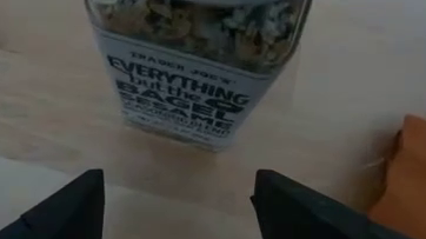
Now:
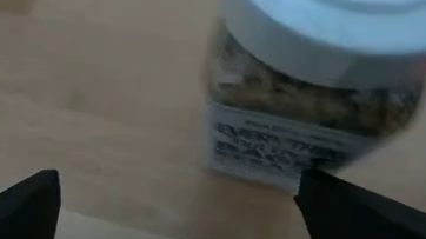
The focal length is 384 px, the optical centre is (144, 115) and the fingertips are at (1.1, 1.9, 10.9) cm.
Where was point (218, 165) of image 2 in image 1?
[126, 109]
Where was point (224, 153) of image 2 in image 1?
[128, 95]
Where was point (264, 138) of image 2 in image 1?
[155, 74]
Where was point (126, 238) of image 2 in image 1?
[54, 182]
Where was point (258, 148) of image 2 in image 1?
[155, 89]
